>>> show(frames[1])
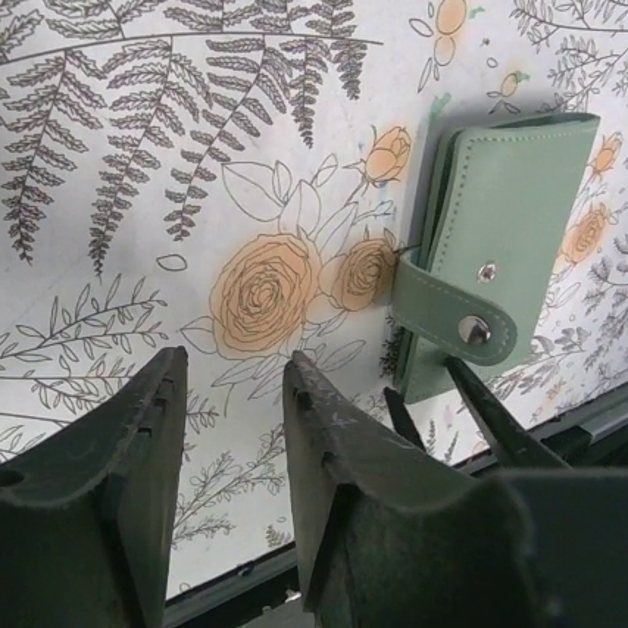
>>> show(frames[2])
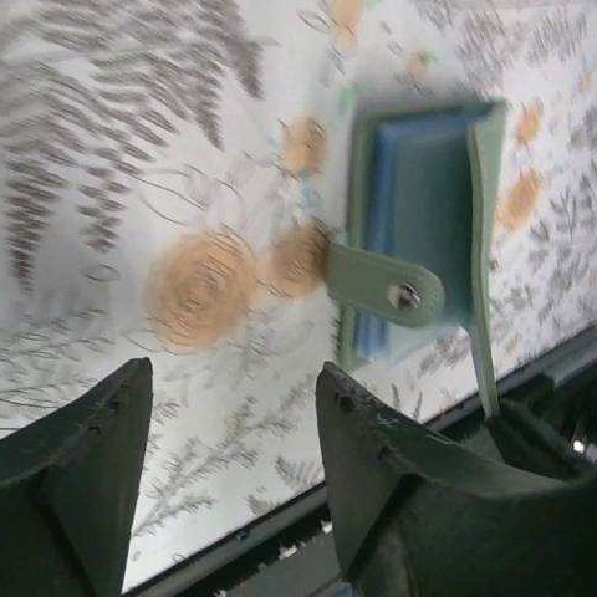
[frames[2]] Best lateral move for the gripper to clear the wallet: left.
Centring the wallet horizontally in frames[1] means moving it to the left.
